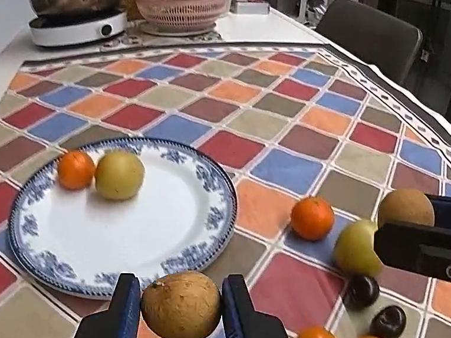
From the camera's view, which way should the yellow-green fruit at column 120, row 171 be slid if it is meant to get closer to the small orange at column 310, row 219 sideways: left or right?

right

Assuming x increases rightward, does the blue-and-white plate at column 74, row 240 have a larger x-coordinate than the image's centre pixel?

no

Scanning the photo from the right edge inward, does the yellow-green fruit at column 120, row 171 show up later than the small orange at column 310, row 219?

yes

